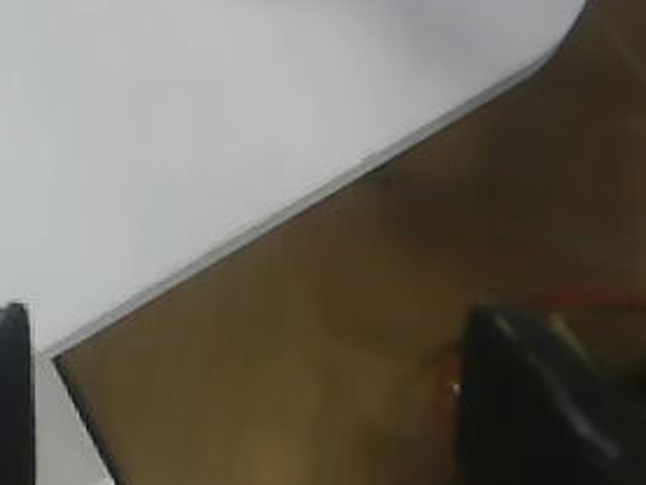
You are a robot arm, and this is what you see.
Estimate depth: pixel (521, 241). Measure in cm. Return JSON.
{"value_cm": 120.2}
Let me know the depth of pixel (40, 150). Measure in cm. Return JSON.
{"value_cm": 34.0}
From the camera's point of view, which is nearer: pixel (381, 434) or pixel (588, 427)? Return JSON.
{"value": "pixel (588, 427)"}
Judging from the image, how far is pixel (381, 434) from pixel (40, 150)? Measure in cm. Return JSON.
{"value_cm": 85.8}
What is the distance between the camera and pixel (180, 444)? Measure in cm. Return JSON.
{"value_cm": 113.2}
